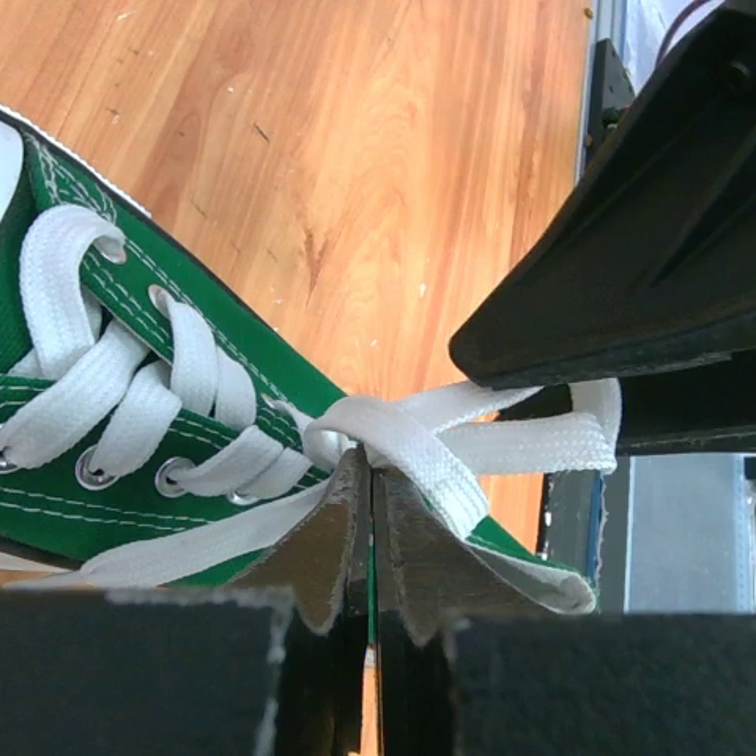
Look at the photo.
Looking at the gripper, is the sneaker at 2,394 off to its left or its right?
left

